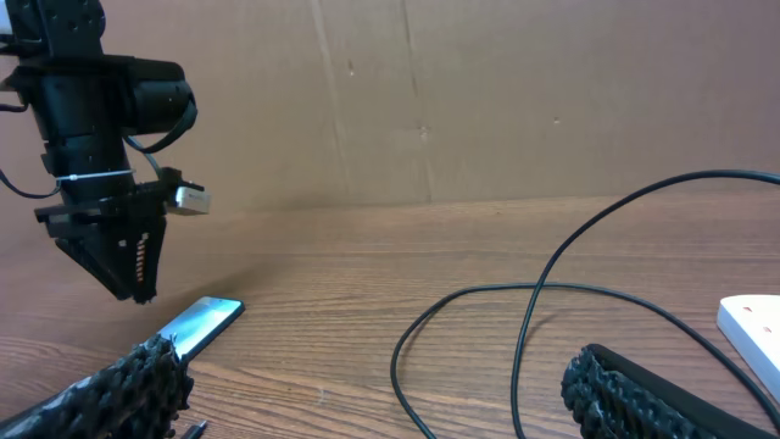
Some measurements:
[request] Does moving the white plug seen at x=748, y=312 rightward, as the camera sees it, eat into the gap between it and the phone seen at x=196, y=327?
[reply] no
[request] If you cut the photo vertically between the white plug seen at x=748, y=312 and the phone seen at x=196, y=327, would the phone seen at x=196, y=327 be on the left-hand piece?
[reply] yes
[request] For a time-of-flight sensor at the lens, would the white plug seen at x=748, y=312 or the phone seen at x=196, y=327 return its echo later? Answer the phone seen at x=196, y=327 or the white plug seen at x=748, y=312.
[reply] the phone
